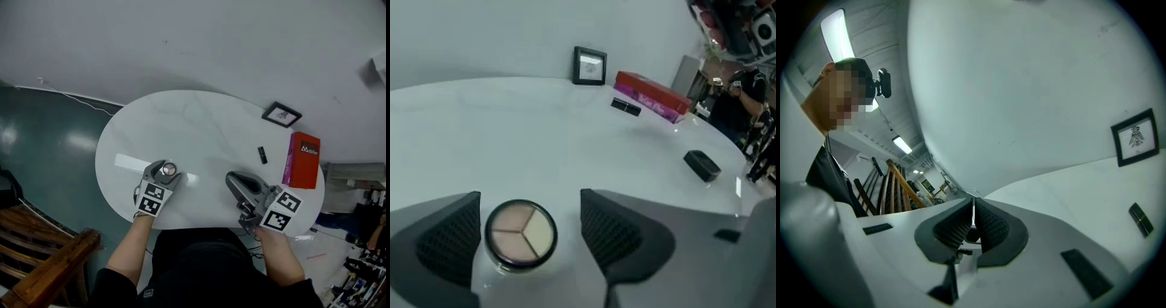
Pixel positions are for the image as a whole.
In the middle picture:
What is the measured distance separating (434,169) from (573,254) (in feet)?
0.474

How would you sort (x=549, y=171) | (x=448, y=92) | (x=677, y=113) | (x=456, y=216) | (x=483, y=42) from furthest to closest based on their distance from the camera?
(x=677, y=113) > (x=483, y=42) > (x=448, y=92) > (x=549, y=171) > (x=456, y=216)

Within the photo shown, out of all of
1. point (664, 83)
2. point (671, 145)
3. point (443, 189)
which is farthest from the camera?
point (664, 83)

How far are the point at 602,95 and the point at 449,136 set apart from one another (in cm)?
41.1

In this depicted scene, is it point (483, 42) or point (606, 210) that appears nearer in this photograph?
point (606, 210)

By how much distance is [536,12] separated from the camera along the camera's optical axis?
29.2 cm

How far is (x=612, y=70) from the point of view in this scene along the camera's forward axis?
62.5 centimetres

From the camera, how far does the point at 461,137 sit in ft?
0.522

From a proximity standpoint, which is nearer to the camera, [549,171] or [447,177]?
[447,177]

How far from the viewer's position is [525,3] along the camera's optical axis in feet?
0.855

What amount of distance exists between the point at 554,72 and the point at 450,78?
0.293 meters

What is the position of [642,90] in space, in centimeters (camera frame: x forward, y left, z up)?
(52.8, -20.2, 19.5)

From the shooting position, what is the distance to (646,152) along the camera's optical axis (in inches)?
11.84

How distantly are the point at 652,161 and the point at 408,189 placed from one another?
321 mm

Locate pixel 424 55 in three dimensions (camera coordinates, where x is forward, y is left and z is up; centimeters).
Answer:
(18.7, 30.6, 18.9)

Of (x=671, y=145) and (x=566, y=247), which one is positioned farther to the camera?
(x=671, y=145)

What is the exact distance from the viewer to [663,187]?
245mm

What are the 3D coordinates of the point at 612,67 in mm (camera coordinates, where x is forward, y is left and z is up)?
(614, -135, 330)

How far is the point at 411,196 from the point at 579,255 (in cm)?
14.4

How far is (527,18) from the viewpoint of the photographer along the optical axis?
0.288 meters

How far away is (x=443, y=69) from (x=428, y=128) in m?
0.206

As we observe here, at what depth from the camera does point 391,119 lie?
0.117 metres

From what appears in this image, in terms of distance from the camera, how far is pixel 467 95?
225mm
